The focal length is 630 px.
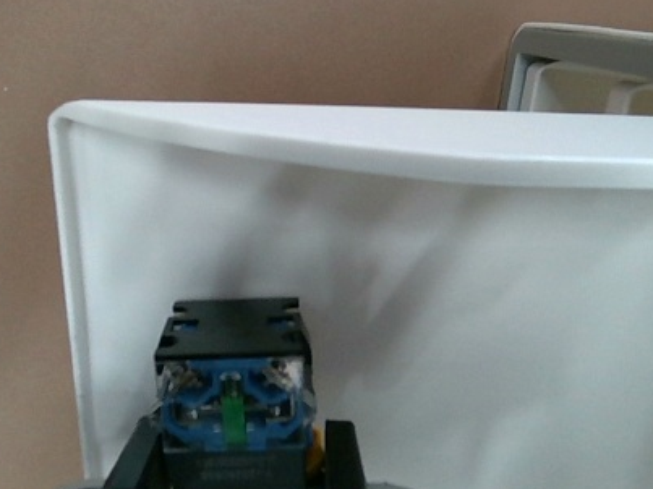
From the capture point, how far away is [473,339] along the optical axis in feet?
0.612

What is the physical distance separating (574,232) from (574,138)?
0.150 ft

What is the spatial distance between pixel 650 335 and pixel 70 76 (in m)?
0.246

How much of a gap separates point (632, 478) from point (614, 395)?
0.035m

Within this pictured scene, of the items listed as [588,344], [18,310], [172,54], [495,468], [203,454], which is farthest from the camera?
[18,310]

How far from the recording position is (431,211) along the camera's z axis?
169mm

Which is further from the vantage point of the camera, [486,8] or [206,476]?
[486,8]

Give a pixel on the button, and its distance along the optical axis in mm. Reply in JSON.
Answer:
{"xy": [232, 397], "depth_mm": 141}

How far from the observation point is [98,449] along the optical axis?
194mm

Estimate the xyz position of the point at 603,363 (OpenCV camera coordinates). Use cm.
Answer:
(8.2, 3.5, 19.0)

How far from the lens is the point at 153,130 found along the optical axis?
0.129 metres

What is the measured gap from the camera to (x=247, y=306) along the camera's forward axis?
0.549 ft

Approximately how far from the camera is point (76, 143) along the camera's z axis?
0.502 ft

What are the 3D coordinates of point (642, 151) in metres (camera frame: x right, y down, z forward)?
(0.062, -0.018, 0.125)

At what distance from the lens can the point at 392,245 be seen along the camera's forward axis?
0.568 ft

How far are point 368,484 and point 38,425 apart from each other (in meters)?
0.273

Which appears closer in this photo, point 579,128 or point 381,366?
point 579,128

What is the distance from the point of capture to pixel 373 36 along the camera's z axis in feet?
0.925
